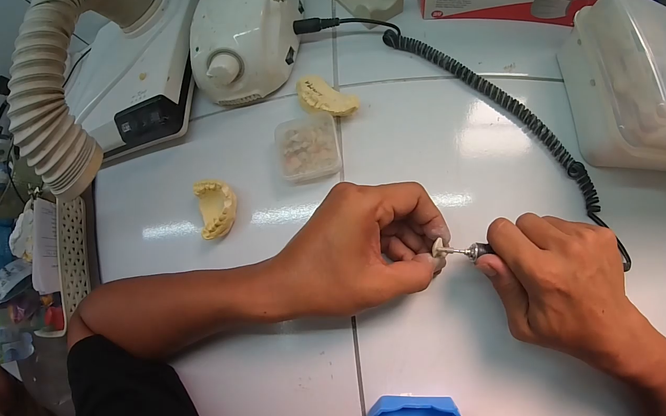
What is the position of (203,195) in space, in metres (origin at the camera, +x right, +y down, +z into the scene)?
(-0.124, -0.013, 0.292)

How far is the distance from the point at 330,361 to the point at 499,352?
15.1 cm

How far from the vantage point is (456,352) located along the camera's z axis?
242 millimetres

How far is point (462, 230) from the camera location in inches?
10.07

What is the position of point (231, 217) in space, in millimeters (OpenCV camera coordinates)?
(-93, 8, 286)

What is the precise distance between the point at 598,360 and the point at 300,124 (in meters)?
0.327

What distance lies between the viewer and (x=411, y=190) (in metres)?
0.216

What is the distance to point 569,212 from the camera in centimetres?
23.8

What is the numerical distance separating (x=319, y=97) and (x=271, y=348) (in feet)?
0.768

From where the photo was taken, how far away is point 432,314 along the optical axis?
0.823 ft

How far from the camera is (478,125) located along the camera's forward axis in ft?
0.877

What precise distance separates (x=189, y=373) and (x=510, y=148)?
0.401 metres

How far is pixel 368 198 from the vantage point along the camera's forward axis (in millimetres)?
202

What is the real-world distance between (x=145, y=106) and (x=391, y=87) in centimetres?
24.5

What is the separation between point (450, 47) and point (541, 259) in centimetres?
23.2

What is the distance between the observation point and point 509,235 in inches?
7.77

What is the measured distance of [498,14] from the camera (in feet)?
0.892

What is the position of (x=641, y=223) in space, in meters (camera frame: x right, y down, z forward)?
(0.308, 0.007, 0.215)
